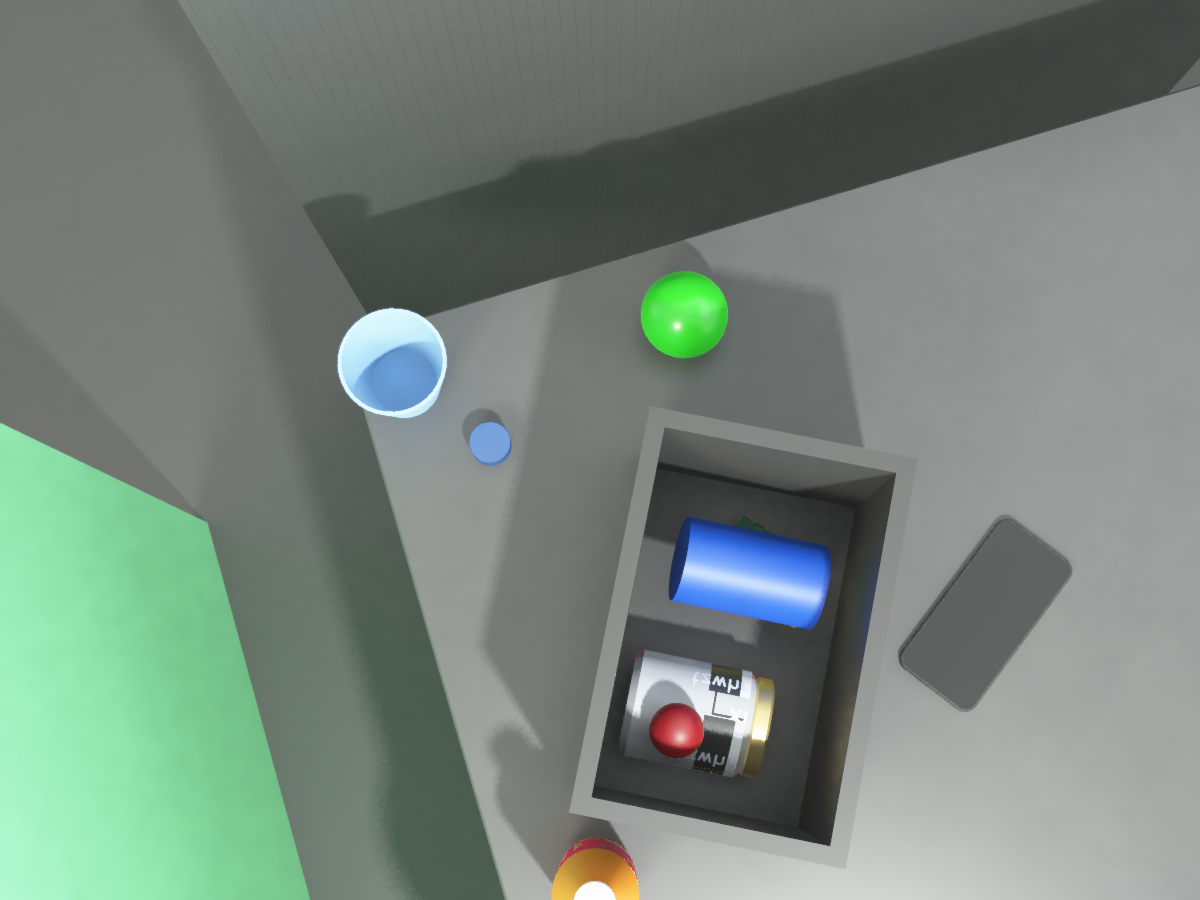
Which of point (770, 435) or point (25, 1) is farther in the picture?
point (25, 1)

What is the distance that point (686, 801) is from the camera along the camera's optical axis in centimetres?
145.8

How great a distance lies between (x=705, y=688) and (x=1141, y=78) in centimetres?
110.1

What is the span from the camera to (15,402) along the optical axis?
2.280 metres

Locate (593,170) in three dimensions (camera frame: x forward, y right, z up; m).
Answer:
(1.798, -0.007, 0.288)

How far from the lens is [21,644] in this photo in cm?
136.9

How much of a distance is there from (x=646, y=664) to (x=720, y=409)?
0.799 ft

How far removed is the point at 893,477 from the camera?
1.290 meters

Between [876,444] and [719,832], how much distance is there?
412 millimetres

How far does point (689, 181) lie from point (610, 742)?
0.728 m

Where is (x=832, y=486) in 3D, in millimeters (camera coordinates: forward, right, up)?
(1404, 187, -29)

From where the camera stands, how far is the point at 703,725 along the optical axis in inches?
53.48

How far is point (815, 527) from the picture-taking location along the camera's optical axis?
149.2 cm

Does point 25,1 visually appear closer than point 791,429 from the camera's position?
No

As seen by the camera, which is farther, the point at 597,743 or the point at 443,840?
the point at 443,840

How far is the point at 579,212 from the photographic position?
192.9cm

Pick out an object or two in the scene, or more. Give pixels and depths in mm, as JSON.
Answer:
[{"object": "ball", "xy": [676, 730], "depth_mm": 1340}, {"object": "mug", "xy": [749, 573], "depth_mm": 1354}]

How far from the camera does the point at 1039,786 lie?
1461 millimetres
